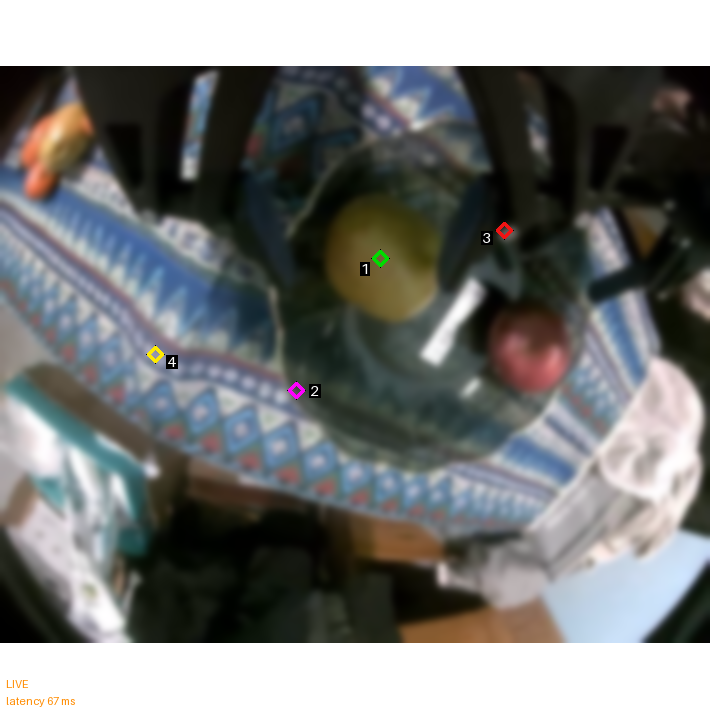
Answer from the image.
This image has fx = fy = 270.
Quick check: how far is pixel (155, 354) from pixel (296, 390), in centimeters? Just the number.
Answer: 10.1
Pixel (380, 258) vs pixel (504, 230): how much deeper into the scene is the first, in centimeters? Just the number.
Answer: 6.1
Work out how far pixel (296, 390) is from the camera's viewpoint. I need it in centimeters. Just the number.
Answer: 15.1
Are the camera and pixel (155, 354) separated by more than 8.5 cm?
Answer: yes
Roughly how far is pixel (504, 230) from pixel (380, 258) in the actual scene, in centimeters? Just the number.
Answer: 7.1
